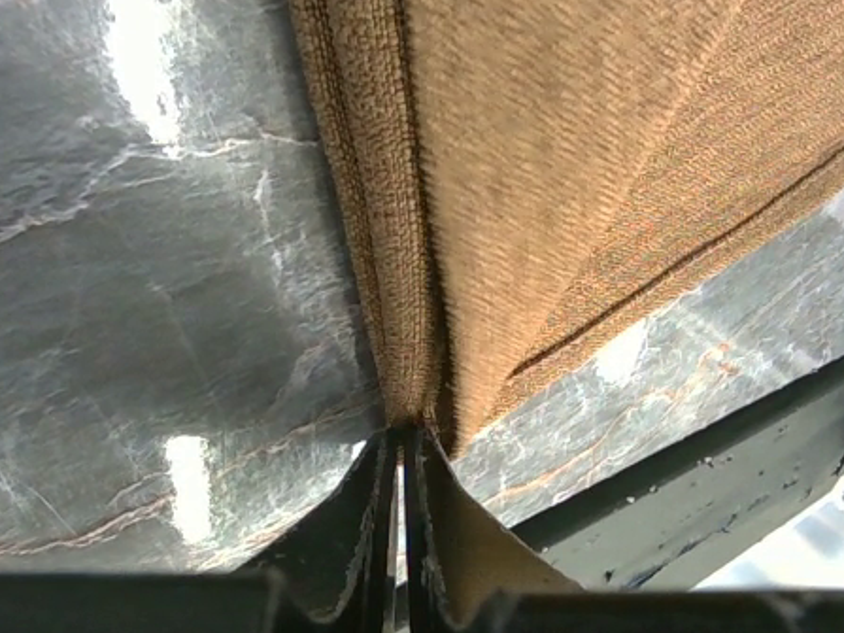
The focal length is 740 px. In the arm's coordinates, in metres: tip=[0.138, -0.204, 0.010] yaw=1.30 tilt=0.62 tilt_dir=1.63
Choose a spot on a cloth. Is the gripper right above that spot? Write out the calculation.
Cloth: pixel (578, 101)
Spot straight below the gripper: (398, 447)
Gap right in the image ≈ 0.035 m
Gap up in the image ≈ 0.064 m
Image right, in the arm's axes = (cos(yaw), sin(yaw)) = (cos(1.30), sin(1.30)) = (0.267, 0.964)
Image up, in the arm's axes = (-sin(yaw), cos(yaw)) = (-0.964, 0.267)
Move = gap right · image right + gap up · image up = 0.035 · (0.267, 0.964) + 0.064 · (-0.964, 0.267) = (-0.052, 0.051) m
Target = tip + move = (0.138, -0.204) + (-0.052, 0.051) = (0.086, -0.153) m
Distance to move = √((-0.052)² + 0.051²) = 0.073 m
Lined up (within 0.02 m)? 0.073 ≥ 0.02, so no
